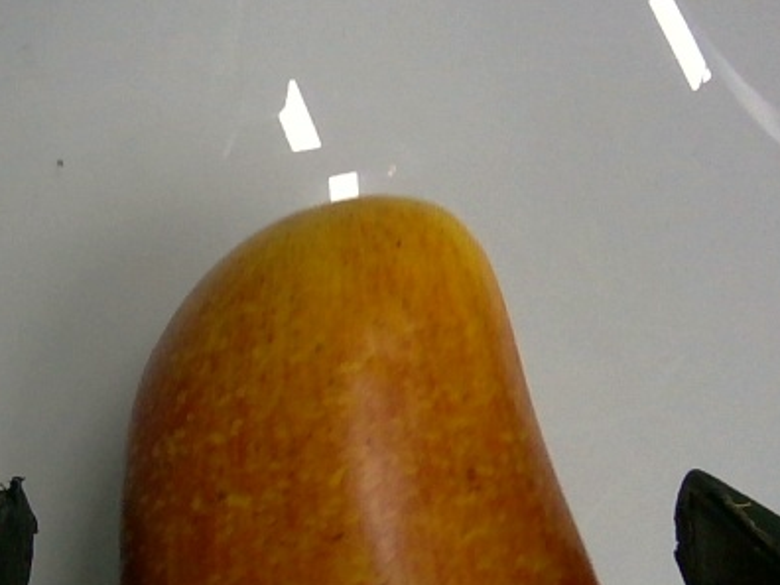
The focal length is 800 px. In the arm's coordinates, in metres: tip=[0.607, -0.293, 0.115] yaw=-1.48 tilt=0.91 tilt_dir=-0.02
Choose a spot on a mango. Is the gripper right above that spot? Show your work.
Mango: at (369, 530)
Where the gripper would land: (350, 508)
Gap right in the picture ≈ -0.003 m
Gap up in the picture ≈ -0.006 m
Picture right, in the arm's axes = (cos(yaw), sin(yaw)) = (cos(-1.48), sin(-1.48)) = (0.091, -0.996)
Picture up, in the arm's axes = (-sin(yaw), cos(yaw)) = (0.996, 0.091)
Move = gap right × picture right + gap up × picture up = -0.003 × (0.091, -0.996) + (-0.006) × (0.996, 0.091) = (-0.006, 0.002) m
Target = tip + move = (0.607, -0.293) + (-0.006, 0.002) = (0.601, -0.291) m
Distance to move = √((-0.006)² + 0.002²) = 0.006 m
Lined up (within 0.02 m)? 0.006 < 0.02, so yes
